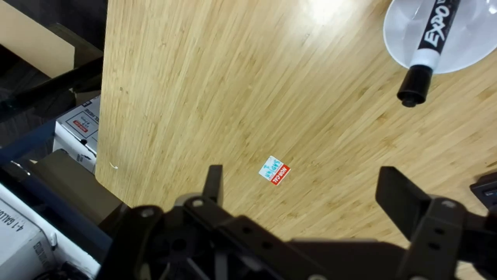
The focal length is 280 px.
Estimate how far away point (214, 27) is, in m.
0.361
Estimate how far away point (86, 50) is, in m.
1.455
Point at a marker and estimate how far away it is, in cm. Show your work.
Pixel: (413, 90)
Edge pixels: (418, 47), (439, 56)
Apparent size = sqrt((439 - 418)**2 + (56 - 47)**2) = 23 px
True size ~ 1.5 cm
Depth = focal length * true size / apparent size = 280 * 1.5 / 23 = 18.3 cm
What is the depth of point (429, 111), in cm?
30.1
